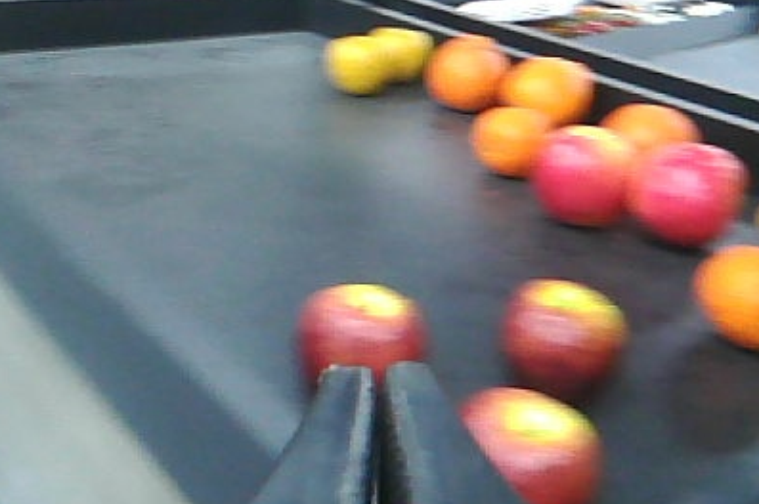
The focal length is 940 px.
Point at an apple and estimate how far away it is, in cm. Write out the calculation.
Position in the image: (536, 440)
Endpoints: (485, 390), (593, 498)
Apparent size = sqrt((593 - 485)^2 + (498 - 390)^2) = 153 px
True size: about 7.3 cm
Distance from the camera = focal length * true size / apparent size = 940 * 7.3 / 153 = 44.8 cm
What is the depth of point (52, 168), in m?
0.935
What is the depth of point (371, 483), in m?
0.099
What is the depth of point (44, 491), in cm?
103.2
